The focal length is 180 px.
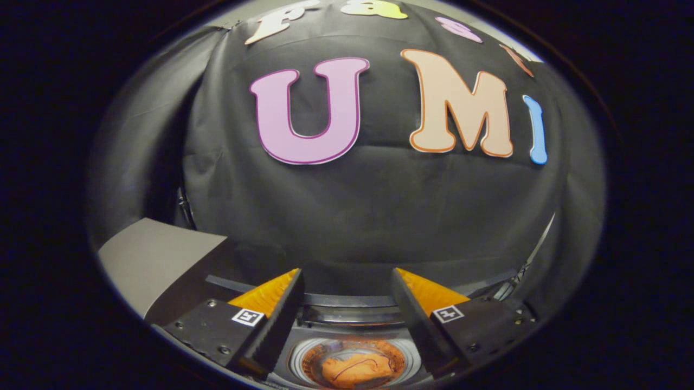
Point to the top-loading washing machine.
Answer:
[347,317]

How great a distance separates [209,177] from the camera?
0.341m

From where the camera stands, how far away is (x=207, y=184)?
34.4 cm

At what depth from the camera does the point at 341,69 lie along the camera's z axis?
23.2 cm
